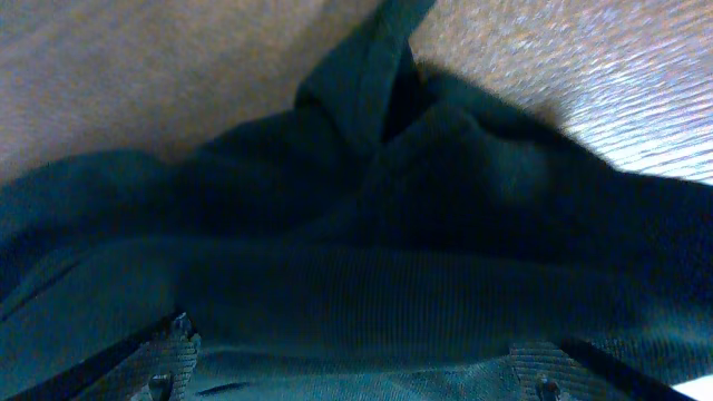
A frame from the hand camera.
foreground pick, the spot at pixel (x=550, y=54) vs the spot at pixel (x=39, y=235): spot at pixel (x=550, y=54)
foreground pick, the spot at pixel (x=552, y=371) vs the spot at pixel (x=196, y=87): spot at pixel (x=552, y=371)
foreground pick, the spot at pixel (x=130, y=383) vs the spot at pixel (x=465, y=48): spot at pixel (x=130, y=383)
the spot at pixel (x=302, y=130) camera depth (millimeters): 123
